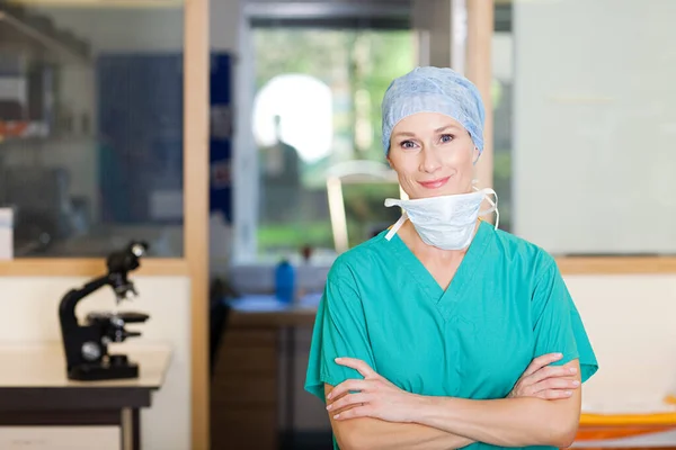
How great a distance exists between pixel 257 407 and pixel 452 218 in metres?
2.83

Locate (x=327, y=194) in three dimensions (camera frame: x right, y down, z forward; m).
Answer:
(-0.06, -0.17, 5.29)

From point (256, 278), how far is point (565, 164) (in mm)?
2209

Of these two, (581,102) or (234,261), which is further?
(234,261)

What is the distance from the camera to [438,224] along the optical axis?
1767 millimetres

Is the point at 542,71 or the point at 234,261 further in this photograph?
the point at 234,261

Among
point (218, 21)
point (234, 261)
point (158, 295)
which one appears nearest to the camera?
point (158, 295)

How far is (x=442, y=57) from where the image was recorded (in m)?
3.99

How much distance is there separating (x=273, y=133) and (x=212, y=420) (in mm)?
1708

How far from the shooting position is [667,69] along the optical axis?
329cm

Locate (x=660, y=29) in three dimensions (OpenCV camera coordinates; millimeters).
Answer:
(1131, -685, 3291)

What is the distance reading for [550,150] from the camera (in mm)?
3293

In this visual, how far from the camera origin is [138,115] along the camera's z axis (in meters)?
3.18

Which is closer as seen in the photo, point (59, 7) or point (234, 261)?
point (59, 7)

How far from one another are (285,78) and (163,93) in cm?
214

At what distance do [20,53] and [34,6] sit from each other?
165mm

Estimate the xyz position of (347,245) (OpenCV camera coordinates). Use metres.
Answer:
(0.05, 0.12, 5.23)

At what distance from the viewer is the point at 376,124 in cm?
533

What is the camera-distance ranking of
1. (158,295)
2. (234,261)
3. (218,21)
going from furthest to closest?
(234,261)
(218,21)
(158,295)

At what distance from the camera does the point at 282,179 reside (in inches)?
208

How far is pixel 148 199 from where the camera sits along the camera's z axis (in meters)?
3.19

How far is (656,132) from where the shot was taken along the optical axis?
3299 mm

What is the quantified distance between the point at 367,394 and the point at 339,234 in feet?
11.6
